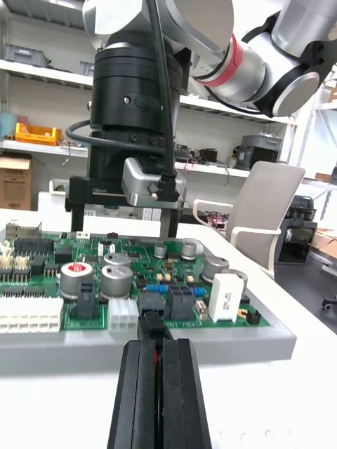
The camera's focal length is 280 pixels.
Looking at this photo's reflection in a mirror, which side of the picture is the white connector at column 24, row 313 on, left or right? Return JSON.
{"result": "right"}
If a crop box centered on the white connector were slid until it was centered on the white relay block at column 226, row 293, would it slide right or left? Return JSON.
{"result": "right"}
